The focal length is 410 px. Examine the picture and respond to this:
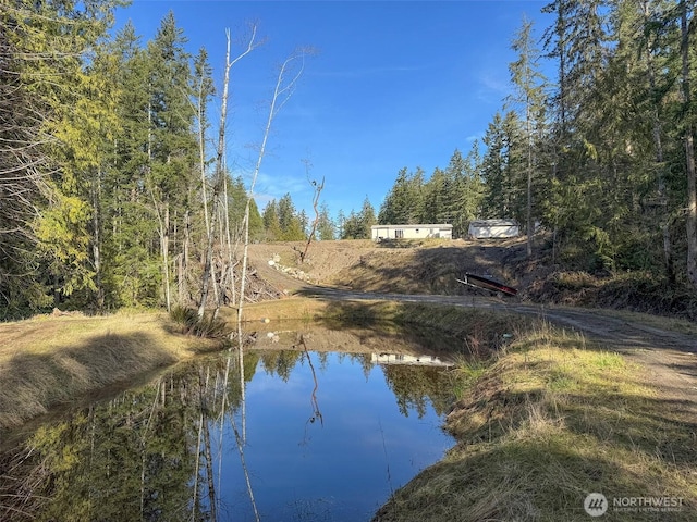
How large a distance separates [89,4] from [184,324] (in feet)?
38.4

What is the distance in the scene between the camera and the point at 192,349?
16094 mm

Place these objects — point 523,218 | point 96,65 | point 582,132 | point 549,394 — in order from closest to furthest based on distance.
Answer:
point 549,394 → point 96,65 → point 582,132 → point 523,218

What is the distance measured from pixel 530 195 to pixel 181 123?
22.9m

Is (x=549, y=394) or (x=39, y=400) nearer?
(x=549, y=394)

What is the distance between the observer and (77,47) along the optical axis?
11273mm

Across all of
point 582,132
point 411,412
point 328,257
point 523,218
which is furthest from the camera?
point 328,257

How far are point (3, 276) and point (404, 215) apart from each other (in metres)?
63.3

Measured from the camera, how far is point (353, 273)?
4359 cm

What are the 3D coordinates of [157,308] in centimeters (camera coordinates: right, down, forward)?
(-1014, 251, 2192)

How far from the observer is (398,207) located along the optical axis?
237 feet

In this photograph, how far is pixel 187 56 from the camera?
24219 mm

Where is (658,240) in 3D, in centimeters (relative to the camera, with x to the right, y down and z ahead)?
(1346, -88, 1795)

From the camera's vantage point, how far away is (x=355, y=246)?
2062 inches

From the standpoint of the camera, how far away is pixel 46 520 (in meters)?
5.20

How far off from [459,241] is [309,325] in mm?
25004

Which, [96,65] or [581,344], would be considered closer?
[581,344]

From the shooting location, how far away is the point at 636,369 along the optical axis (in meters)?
7.43

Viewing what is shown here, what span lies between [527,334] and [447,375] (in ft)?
8.92

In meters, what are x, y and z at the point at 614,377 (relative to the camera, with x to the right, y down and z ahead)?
(4.45, 1.96, 6.91)

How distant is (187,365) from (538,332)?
37.7ft

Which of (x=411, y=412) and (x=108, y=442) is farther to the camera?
(x=411, y=412)

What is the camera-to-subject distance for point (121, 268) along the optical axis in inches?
800
